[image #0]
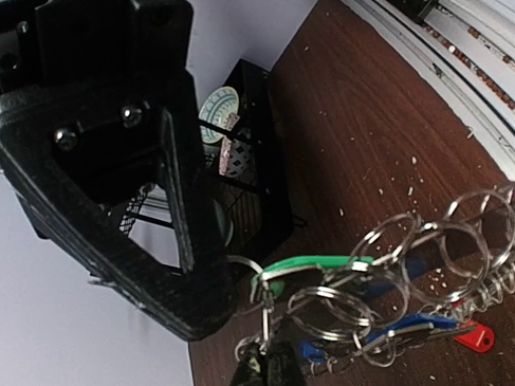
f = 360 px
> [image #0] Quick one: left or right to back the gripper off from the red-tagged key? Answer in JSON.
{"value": "left"}
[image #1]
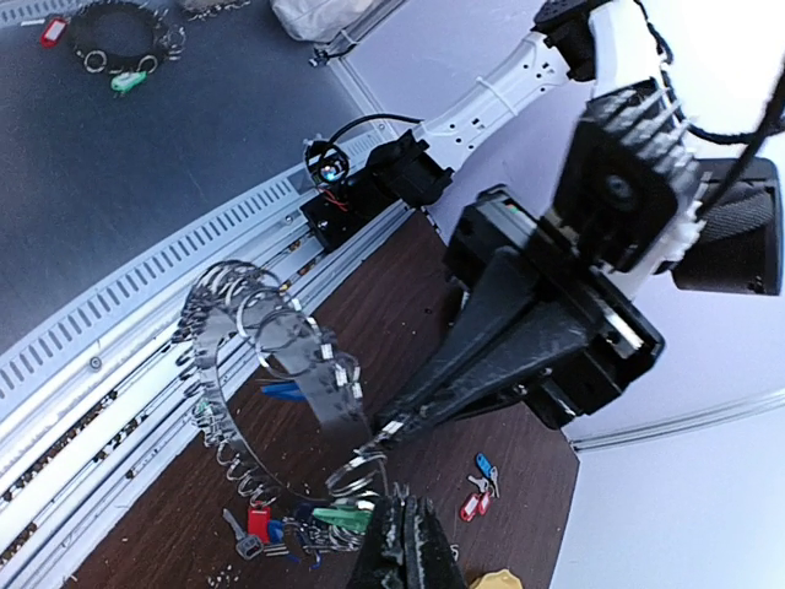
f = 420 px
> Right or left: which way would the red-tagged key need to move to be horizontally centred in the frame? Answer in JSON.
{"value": "right"}
